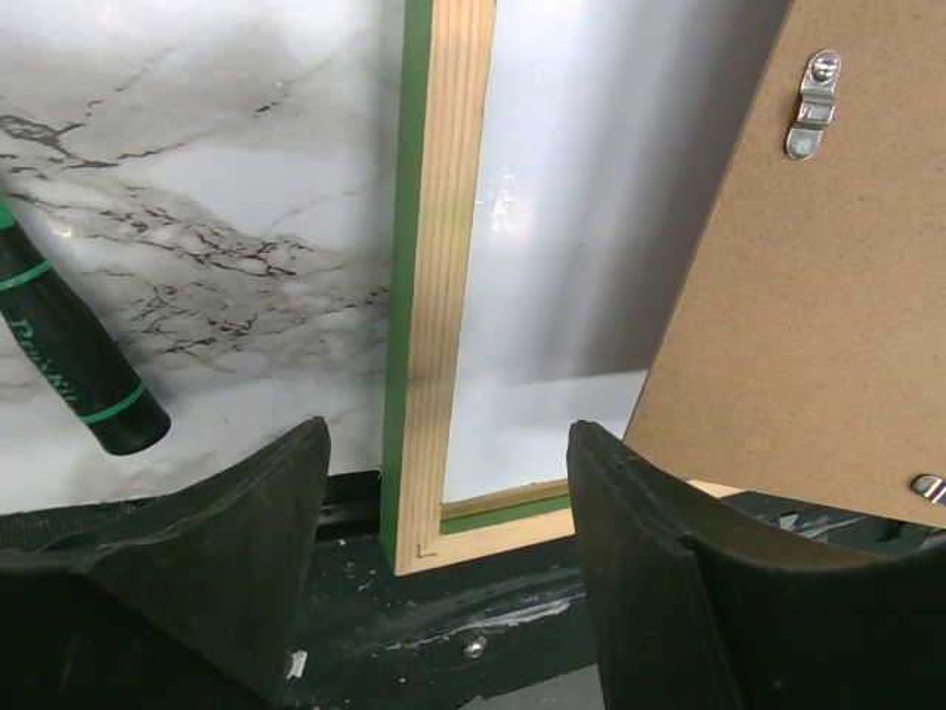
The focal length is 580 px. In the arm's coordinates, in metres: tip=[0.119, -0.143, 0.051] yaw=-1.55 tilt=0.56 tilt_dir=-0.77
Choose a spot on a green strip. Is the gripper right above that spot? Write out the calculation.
Green strip: pixel (129, 400)
Where the gripper would land: (418, 387)
Gap right in the picture ≈ -0.073 m
Gap up in the picture ≈ 0.013 m (measured in the arm's xy plane; from this camera angle, the point appears below the landing spot)
Picture right, in the arm's axes = (cos(yaw), sin(yaw)) = (cos(-1.55), sin(-1.55)) = (0.021, -1.000)
Picture up, in the arm's axes = (-sin(yaw), cos(yaw)) = (1.000, 0.021)
Move = gap right × picture right + gap up × picture up = -0.073 × (0.021, -1.000) + 0.013 × (1.000, 0.021) = (0.011, 0.073) m
New position = tip + move = (0.119, -0.143) + (0.011, 0.073) = (0.130, -0.070) m
Length of the move = √(0.011² + 0.073²) = 0.074 m
Lined up (within 0.02 m)? 0.074 ≥ 0.02, so no
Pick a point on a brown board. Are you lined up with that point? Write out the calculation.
Brown board: pixel (795, 383)
Where the gripper would land: (418, 387)
Gap right in the picture ≈ 0.096 m
Gap up in the picture ≈ 0.004 m
Picture right, in the arm's axes = (cos(yaw), sin(yaw)) = (cos(-1.55), sin(-1.55)) = (0.021, -1.000)
Picture up, in the arm's axes = (-sin(yaw), cos(yaw)) = (1.000, 0.021)
Move = gap right × picture right + gap up × picture up = 0.096 × (0.021, -1.000) + 0.004 × (1.000, 0.021) = (0.006, -0.096) m
New position = tip + move = (0.119, -0.143) + (0.006, -0.096) = (0.125, -0.239) m
Length of the move = √(0.006² + (-0.096)²) = 0.096 m
Lined up (within 0.02 m)? 0.096 ≥ 0.02, so no
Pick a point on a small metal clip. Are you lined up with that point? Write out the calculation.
Small metal clip: pixel (816, 110)
Where the gripper would land: (418, 387)
Gap right in the picture ≈ 0.090 m
Gap up in the picture ≈ 0.075 m
Picture right, in the arm's axes = (cos(yaw), sin(yaw)) = (cos(-1.55), sin(-1.55)) = (0.021, -1.000)
Picture up, in the arm's axes = (-sin(yaw), cos(yaw)) = (1.000, 0.021)
Move = gap right × picture right + gap up × picture up = 0.090 × (0.021, -1.000) + 0.075 × (1.000, 0.021) = (0.077, -0.088) m
New position = tip + move = (0.119, -0.143) + (0.077, -0.088) = (0.196, -0.231) m
Length of the move = √(0.077² + (-0.088)²) = 0.117 m
Lined up (within 0.02 m)? 0.117 ≥ 0.02, so no
